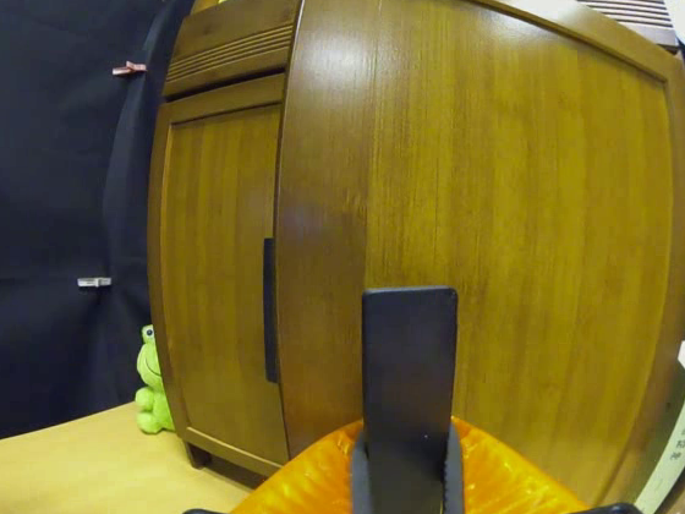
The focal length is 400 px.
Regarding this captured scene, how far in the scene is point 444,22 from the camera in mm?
145

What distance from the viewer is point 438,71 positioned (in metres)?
0.149

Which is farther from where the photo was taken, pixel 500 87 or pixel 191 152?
pixel 191 152

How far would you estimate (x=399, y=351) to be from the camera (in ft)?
0.372

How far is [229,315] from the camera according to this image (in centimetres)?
40.7

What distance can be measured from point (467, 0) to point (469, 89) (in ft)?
0.188

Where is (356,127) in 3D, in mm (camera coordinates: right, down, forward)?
(4, -55, 141)

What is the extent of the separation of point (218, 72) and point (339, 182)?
13.86 inches

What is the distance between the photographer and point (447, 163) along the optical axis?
15.4 centimetres

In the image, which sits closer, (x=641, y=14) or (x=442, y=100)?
(x=442, y=100)

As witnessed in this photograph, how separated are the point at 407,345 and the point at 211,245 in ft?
1.114

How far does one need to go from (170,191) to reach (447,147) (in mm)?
378

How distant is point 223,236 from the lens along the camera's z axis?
1.309 ft

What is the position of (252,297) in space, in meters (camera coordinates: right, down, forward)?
(-0.091, 0.047, 0.388)

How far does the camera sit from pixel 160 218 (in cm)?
43.8

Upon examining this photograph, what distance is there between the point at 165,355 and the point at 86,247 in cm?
71.5

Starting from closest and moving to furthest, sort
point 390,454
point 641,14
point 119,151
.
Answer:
point 390,454 → point 641,14 → point 119,151

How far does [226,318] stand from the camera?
409 millimetres

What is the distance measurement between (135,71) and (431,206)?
4.170 feet

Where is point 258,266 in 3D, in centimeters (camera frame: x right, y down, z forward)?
(-8.3, 1.0, 38.0)

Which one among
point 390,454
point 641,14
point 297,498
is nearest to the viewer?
point 297,498

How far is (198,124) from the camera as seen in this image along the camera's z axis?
0.407 meters

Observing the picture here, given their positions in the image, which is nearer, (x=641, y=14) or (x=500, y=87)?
(x=500, y=87)
